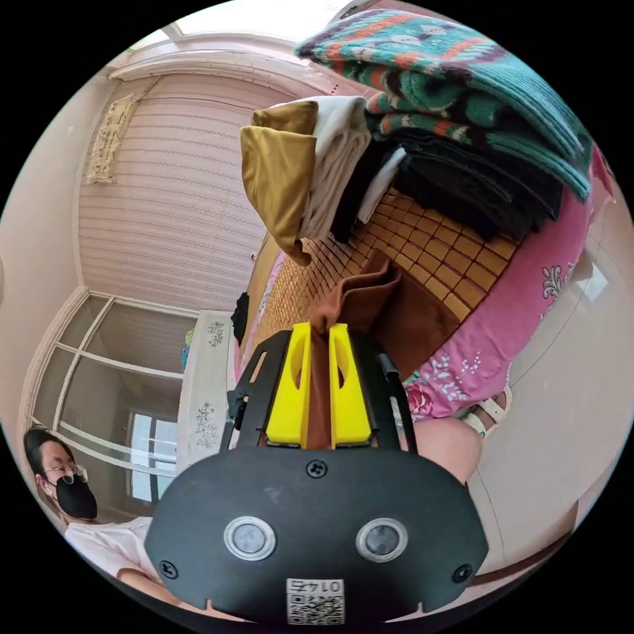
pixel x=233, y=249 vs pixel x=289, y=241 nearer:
Pixel x=289, y=241.
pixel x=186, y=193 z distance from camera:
134 cm.
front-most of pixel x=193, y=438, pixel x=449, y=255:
Pixel x=449, y=255.
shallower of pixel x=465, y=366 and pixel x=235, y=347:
Pixel x=465, y=366.
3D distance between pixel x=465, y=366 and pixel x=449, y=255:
17 cm.
